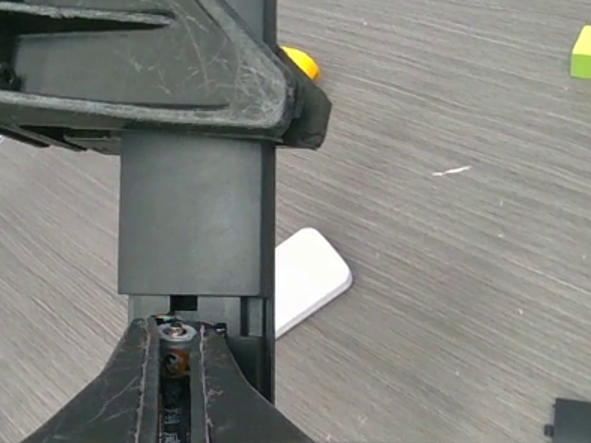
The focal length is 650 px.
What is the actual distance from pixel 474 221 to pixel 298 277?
0.120 metres

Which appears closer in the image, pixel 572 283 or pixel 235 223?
pixel 235 223

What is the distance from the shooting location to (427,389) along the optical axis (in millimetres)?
398

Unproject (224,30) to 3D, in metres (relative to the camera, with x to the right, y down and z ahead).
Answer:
(-0.016, -0.041, 0.143)

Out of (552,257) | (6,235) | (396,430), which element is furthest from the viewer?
(6,235)

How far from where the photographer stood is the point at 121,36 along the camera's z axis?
0.490 ft

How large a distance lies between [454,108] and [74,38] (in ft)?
1.284

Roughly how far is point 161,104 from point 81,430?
82 mm

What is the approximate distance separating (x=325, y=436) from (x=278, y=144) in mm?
285

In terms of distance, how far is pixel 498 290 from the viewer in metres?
0.420

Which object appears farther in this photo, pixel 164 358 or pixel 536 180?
pixel 536 180

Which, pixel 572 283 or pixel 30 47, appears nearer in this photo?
pixel 30 47

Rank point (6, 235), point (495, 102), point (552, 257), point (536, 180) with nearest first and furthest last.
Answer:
point (552, 257) < point (536, 180) < point (495, 102) < point (6, 235)

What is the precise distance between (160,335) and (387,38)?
47.7cm

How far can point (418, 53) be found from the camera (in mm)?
545

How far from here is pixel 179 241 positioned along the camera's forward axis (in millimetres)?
148

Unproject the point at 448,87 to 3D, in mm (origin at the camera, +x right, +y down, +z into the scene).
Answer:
(111, -98, 517)

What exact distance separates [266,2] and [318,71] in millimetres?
395

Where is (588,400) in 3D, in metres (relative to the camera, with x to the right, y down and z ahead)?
(0.156, 0.098, 0.372)

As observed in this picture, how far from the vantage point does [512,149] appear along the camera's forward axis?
0.473m

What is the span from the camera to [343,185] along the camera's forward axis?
497 millimetres

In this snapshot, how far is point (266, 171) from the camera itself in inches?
5.88

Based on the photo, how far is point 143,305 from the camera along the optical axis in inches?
5.90
